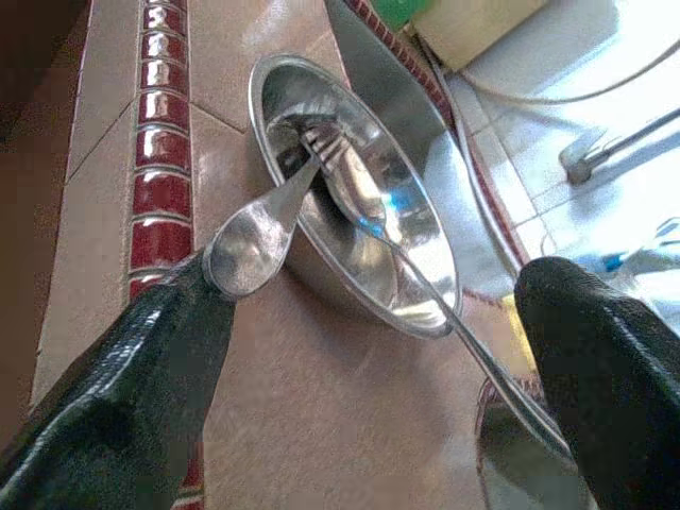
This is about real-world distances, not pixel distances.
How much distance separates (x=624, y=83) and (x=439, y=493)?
2.082 feet

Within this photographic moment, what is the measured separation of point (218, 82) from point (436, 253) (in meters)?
0.14

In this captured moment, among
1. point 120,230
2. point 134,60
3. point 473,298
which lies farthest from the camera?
point 473,298

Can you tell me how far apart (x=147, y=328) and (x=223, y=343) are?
27 millimetres

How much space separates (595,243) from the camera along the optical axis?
51.0cm

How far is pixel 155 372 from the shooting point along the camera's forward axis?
62 millimetres

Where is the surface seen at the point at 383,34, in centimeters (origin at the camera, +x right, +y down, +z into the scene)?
(5.4, -28.1, 55.9)

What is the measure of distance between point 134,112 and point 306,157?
0.08 m

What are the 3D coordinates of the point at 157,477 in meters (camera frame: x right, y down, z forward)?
(-0.028, 0.035, 0.064)

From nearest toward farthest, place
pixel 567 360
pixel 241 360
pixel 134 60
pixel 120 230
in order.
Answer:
pixel 567 360 → pixel 241 360 → pixel 120 230 → pixel 134 60

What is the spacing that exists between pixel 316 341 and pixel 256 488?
0.05 metres

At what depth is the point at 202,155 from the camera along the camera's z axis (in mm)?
162

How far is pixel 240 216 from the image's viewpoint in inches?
3.86

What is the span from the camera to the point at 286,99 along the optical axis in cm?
21.3

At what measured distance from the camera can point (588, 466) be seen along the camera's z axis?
0.248 feet

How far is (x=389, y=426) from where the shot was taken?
16.2cm

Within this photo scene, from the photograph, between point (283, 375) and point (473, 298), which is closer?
point (283, 375)

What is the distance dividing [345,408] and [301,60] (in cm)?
16.3

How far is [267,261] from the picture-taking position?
9.9 cm

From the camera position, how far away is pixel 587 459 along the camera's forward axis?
0.08 meters

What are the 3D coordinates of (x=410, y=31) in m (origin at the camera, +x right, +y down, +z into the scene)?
(0.103, -0.323, 0.632)

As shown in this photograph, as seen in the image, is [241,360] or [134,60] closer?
[241,360]

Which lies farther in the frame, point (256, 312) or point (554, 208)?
point (554, 208)
